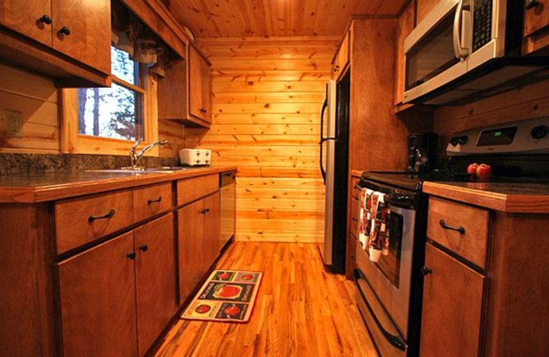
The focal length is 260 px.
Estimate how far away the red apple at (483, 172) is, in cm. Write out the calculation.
Endpoints: (483, 163), (483, 181)
Actual size ~ 8.3 cm
Size in pixels = 181 - 163 = 18 px
Depth = focal length * actual size / size in pixels = 260 * 8.3 / 18 = 119.9 cm
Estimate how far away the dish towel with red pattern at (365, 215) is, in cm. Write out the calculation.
Endpoints: (368, 188), (363, 249)
Actual size ~ 33.1 cm
Size in pixels = sqrt((368 - 363)**2 + (249 - 188)**2) = 61 px
Depth = focal length * actual size / size in pixels = 260 * 33.1 / 61 = 141.1 cm
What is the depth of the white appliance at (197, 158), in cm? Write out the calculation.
Endpoints: (178, 157), (211, 157)
Actual size ~ 34.8 cm
Size in pixels = 211 - 178 = 33 px
Depth = focal length * actual size / size in pixels = 260 * 34.8 / 33 = 274.2 cm
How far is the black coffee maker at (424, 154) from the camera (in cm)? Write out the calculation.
Endpoints: (423, 132), (423, 172)
Actual size ~ 28.5 cm
Size in pixels = 172 - 132 = 40 px
Depth = focal length * actual size / size in pixels = 260 * 28.5 / 40 = 185.2 cm
